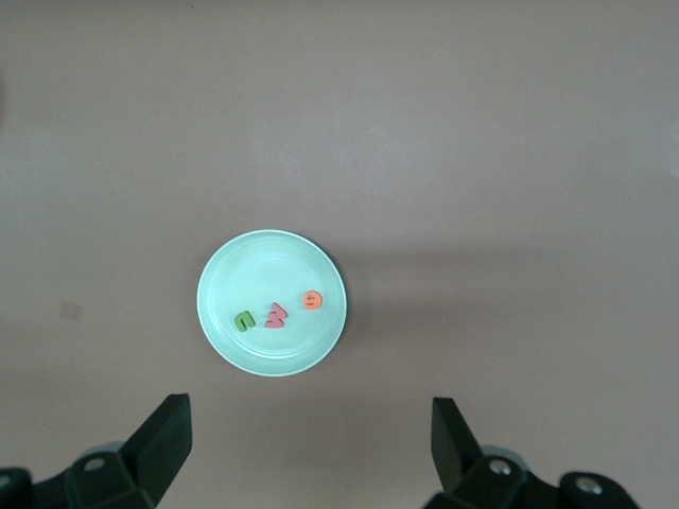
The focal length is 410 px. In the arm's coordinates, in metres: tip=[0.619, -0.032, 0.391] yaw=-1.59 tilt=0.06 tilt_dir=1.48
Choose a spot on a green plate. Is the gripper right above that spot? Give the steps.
Green plate: pixel (264, 264)
Where the gripper would land: (348, 267)
Offset right in the image ~ -0.112 m
Offset up in the image ~ 0.006 m
Image right, in the arm's axes = (cos(yaw), sin(yaw)) = (cos(-1.59), sin(-1.59)) = (-0.019, -1.000)
Image up, in the arm's axes = (-sin(yaw), cos(yaw)) = (1.000, -0.019)
Move = offset right * image right + offset up * image up = -0.112 * (-0.019, -1.000) + 0.006 * (1.000, -0.019) = (0.008, 0.112) m
New position = tip + move = (0.619, -0.032) + (0.008, 0.112) = (0.627, 0.080) m
Length of the move = sqrt(0.008**2 + 0.112**2) = 0.112 m
Lined up (within 0.02 m)? 0.112 >= 0.02, so no
